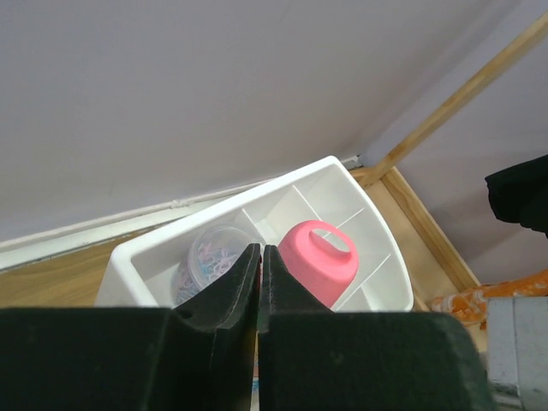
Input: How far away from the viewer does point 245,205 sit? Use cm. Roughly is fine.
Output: 25 cm
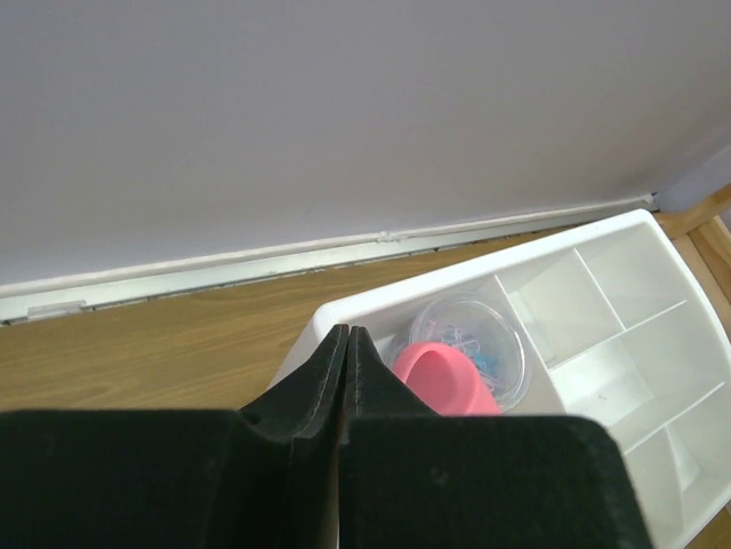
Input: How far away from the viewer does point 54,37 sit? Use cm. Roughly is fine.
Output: 22 cm
